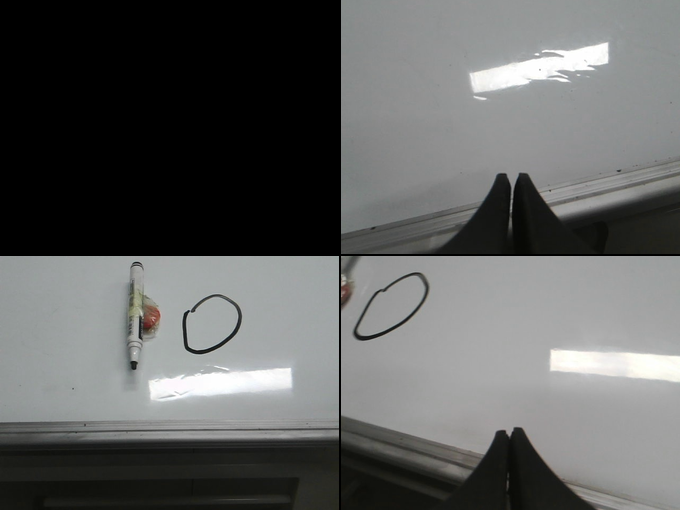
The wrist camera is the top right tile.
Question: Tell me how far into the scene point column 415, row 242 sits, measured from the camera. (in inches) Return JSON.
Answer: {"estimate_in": 5.3}

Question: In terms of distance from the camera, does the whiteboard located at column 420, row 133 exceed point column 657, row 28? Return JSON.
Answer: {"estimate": false}

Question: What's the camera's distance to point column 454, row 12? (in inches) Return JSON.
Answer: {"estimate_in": 6.6}

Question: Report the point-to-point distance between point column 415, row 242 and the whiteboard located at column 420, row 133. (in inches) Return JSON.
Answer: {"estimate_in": 2.3}

